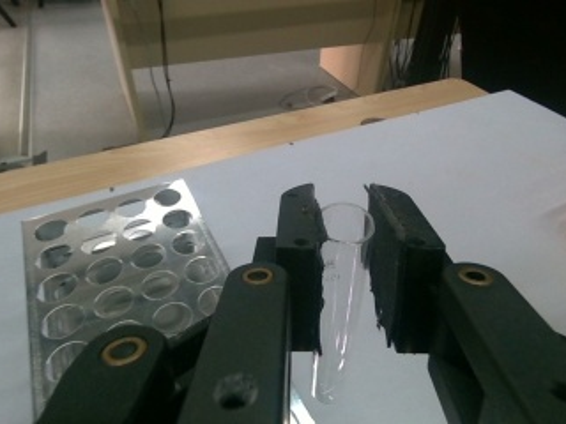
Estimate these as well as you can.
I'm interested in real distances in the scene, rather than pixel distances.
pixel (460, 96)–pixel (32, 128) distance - 1.81m
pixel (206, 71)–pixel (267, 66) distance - 0.37m
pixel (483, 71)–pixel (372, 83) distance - 0.63m
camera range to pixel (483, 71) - 1.33m
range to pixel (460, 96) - 0.61m
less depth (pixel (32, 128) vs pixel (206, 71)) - Pixel (32, 128)
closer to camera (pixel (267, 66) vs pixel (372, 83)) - Pixel (372, 83)
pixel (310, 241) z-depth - 0.08m
